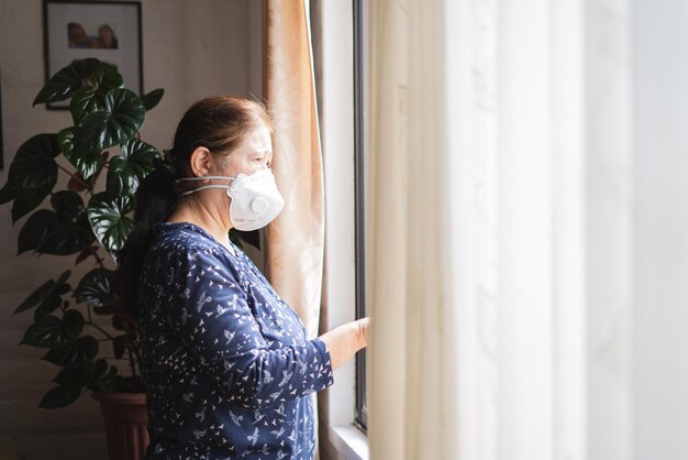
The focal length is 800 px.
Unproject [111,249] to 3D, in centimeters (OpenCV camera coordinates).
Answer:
(-69, 6, 236)

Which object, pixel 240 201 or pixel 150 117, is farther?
pixel 150 117

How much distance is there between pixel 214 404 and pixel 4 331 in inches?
92.0

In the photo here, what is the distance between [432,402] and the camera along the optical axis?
1037 mm

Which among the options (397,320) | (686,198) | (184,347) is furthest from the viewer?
(184,347)

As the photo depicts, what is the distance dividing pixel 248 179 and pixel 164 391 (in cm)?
43

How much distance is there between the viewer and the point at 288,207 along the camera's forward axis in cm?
205

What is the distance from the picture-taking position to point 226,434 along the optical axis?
140 cm

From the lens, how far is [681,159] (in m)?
0.68

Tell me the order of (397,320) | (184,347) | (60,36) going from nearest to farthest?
(397,320)
(184,347)
(60,36)

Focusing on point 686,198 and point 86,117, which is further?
point 86,117

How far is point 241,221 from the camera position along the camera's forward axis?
62.7 inches

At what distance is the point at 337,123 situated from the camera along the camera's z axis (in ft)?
7.52

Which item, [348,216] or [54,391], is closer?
[348,216]

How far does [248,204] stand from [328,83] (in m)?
0.81

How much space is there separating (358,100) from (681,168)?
171cm

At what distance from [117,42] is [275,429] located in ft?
7.90

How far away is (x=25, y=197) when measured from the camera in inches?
104

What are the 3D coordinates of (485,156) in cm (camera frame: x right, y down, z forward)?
(17, -9, 96)

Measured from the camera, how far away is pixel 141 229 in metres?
1.57

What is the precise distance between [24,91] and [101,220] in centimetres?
125

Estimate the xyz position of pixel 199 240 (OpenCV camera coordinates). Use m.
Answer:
(-0.26, 0.02, 1.42)

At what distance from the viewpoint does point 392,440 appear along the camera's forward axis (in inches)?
46.7
